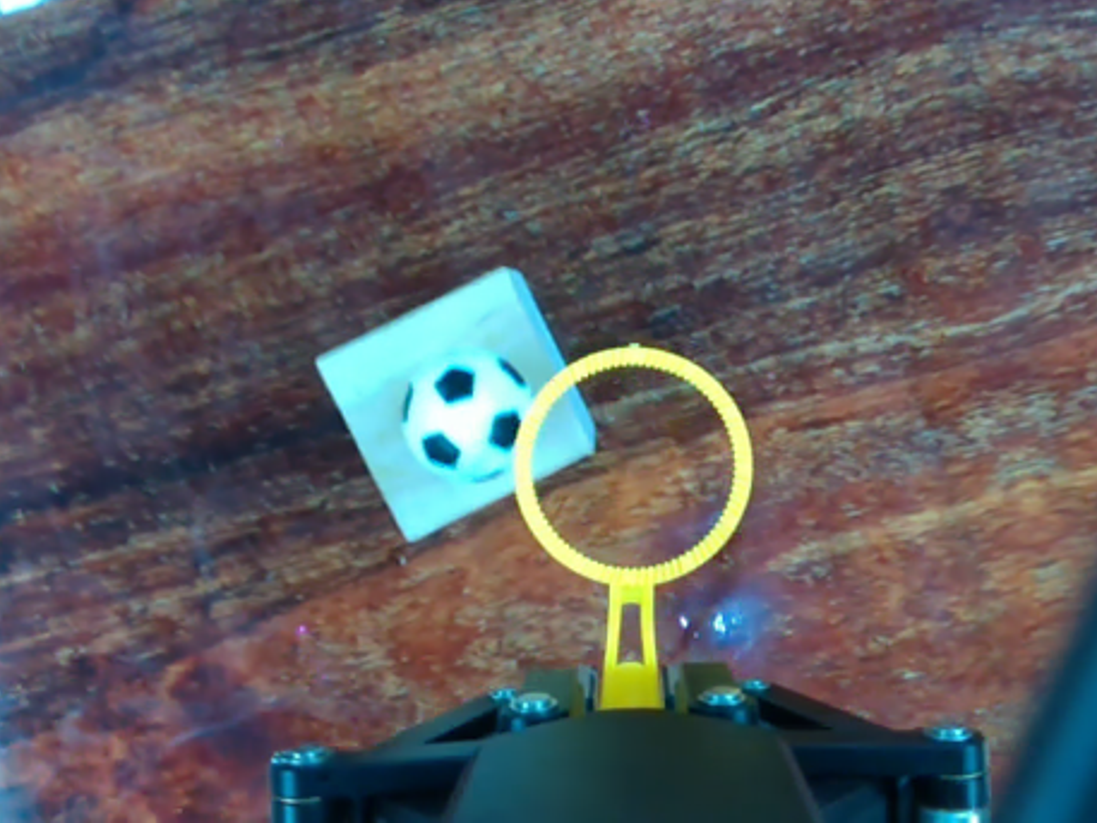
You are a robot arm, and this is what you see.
A gripper closing on the ball needs an opening of about 3 cm.
The camera's distance to the light wooden cube comes out to 31 cm.
